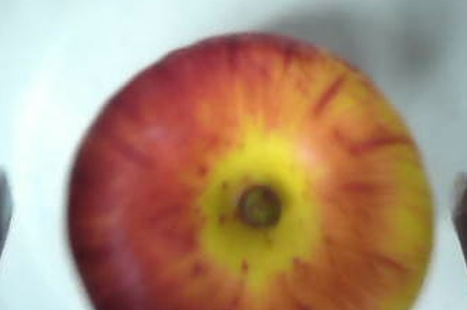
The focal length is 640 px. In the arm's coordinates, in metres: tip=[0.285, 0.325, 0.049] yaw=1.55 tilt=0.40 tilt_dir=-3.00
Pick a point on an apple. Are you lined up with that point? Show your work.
Apple: at (252, 211)
Spot straight below the gripper: (235, 191)
Error right in the image ≈ 0.005 m
Error up in the image ≈ 0.002 m
Image right, in the arm's axes = (cos(yaw), sin(yaw)) = (cos(1.55), sin(1.55)) = (0.021, 1.000)
Image up, in the arm's axes = (-sin(yaw), cos(yaw)) = (-1.000, 0.021)
Move = error right × image right + error up × image up = 0.005 × (0.021, 1.000) + 0.002 × (-1.000, 0.021) = (-0.002, 0.005) m
Target = tip + move = (0.285, 0.325) + (-0.002, 0.005) = (0.283, 0.330) m
Distance to move = √((-0.002)² + 0.005²) = 0.005 m
Lined up (within 0.02 m)? 0.005 < 0.02, so yes
